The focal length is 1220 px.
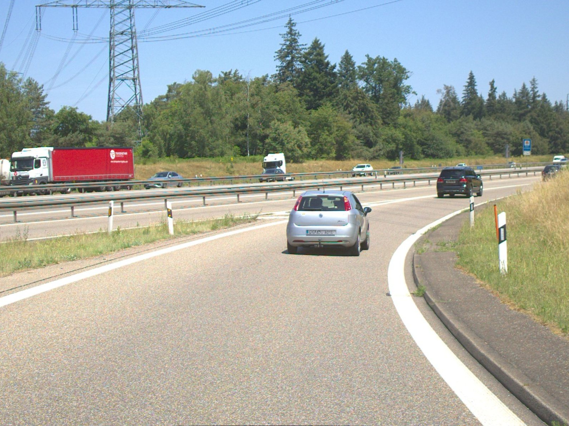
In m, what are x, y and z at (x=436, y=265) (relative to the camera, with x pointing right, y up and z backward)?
(3.05, -1.04, -24.50)

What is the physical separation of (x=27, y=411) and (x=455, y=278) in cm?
1349

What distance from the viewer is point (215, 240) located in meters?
33.1

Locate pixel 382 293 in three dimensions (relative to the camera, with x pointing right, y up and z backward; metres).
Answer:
(1.57, -1.28, -19.54)

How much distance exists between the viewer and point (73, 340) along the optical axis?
12537 millimetres

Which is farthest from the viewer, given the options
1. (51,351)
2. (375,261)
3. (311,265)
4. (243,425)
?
(375,261)

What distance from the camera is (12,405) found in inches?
345

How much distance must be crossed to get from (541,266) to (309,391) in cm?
1160

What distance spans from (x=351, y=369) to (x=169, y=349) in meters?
1.96

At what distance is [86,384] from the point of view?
975 cm

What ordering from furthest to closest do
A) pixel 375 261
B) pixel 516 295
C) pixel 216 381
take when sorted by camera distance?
1. pixel 375 261
2. pixel 516 295
3. pixel 216 381

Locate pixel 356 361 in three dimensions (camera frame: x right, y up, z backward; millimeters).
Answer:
(684, -1403, -11605)

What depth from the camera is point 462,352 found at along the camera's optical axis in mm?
12588

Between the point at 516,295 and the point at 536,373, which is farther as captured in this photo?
the point at 516,295

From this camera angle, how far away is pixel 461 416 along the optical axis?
29.2 feet

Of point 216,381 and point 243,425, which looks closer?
point 243,425

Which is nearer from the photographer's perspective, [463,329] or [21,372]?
[21,372]

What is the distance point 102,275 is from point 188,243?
10196mm

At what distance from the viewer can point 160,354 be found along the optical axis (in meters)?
11.7

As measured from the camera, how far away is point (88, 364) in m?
10.9

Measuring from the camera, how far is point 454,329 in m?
14.3

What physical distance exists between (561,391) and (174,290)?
10.1m

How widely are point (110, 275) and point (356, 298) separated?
5079mm
